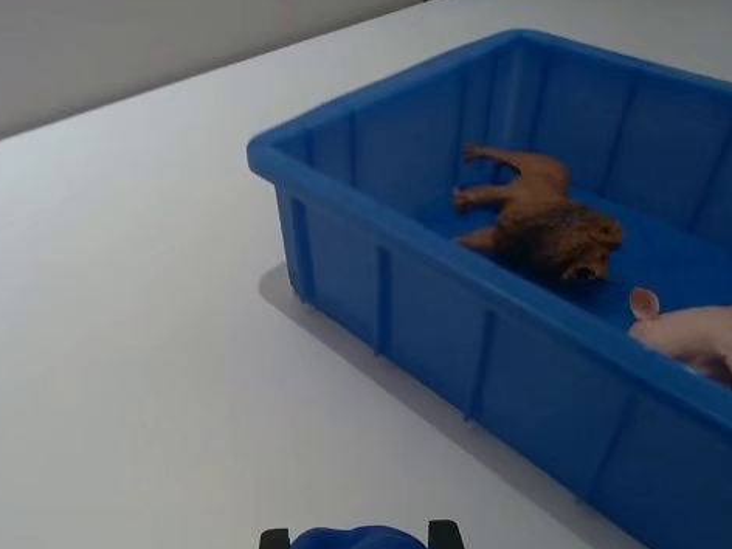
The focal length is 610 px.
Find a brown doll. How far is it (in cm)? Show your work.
Position in the image: (546, 236)
Opposite edges: (470, 188), (619, 246)
Apparent size = √((619 − 470)² + (246 − 188)²) = 160 px
Real size ≈ 6.8 cm
Distance from the camera = focal length × real size ÷ apparent size = 610 × 6.8 ÷ 160 = 25.9 cm
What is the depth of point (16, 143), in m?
0.406
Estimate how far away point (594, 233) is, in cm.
24.3
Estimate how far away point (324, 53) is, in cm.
49.4
